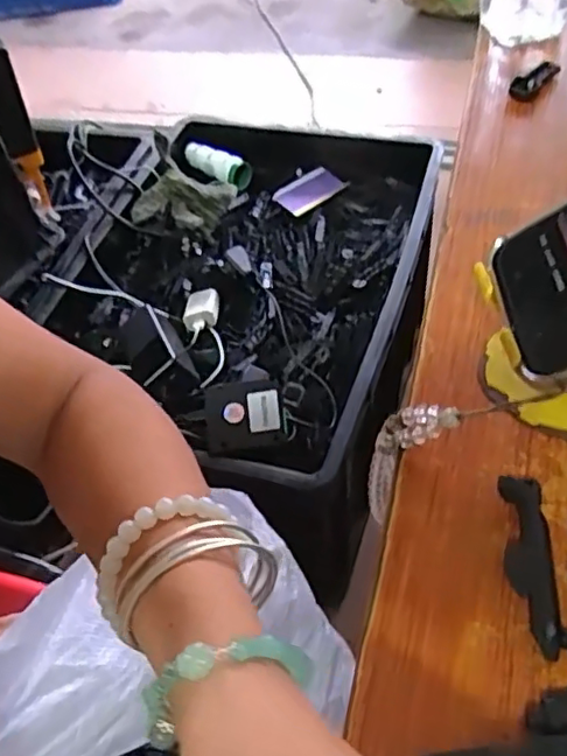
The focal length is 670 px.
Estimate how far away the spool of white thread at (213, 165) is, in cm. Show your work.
Edge pixels: (183, 151), (251, 177)
Actual size: about 10.9 cm
Size in pixels = sqrt((251 - 183)^2 + (177 - 151)^2) = 73 px
Depth = focal length * actual size / size in pixels = 670 * 10.9 / 73 = 100.0 cm
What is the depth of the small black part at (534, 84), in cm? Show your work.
Edge pixels: (551, 61), (514, 100)
Actual size: about 3.7 cm
Size in pixels = sqrt((551 - 514)^2 + (100 - 61)^2) = 54 px
Depth = focal length * actual size / size in pixels = 670 * 3.7 / 54 = 45.9 cm
